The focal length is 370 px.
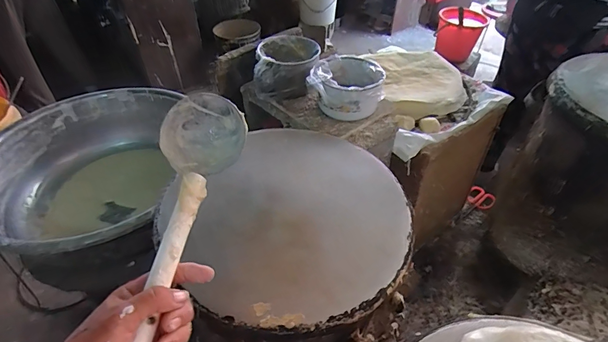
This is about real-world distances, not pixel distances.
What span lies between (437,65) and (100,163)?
1091 millimetres

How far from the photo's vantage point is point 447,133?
3.132ft

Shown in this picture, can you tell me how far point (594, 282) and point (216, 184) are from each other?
0.941 metres

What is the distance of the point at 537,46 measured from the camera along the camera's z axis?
1.208 meters

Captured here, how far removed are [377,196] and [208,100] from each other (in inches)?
12.56

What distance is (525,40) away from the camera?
123.3 centimetres

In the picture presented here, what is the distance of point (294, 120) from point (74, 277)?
0.612 metres

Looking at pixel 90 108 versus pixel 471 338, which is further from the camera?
pixel 90 108

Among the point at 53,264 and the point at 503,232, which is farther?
the point at 503,232

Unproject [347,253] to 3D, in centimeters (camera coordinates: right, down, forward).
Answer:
(6.0, 11.5, 51.1)

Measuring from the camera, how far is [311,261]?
0.503m

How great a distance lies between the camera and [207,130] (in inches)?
16.45

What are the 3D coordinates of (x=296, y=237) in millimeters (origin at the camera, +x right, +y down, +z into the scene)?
(-11, 96, 532)

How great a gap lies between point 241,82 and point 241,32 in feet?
4.819

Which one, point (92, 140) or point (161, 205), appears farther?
point (92, 140)

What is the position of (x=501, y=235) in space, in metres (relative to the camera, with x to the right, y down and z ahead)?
(0.547, 0.177, 1.011)

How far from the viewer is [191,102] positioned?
15.48 inches

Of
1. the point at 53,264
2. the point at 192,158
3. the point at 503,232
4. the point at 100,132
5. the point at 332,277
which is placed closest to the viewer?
the point at 192,158

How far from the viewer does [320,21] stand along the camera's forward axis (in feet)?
7.486

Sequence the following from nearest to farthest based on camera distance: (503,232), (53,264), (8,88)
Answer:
(53,264) → (503,232) → (8,88)

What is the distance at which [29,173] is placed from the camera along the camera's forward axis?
0.997 metres

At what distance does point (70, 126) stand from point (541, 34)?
1.478 m

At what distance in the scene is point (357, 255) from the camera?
0.509m
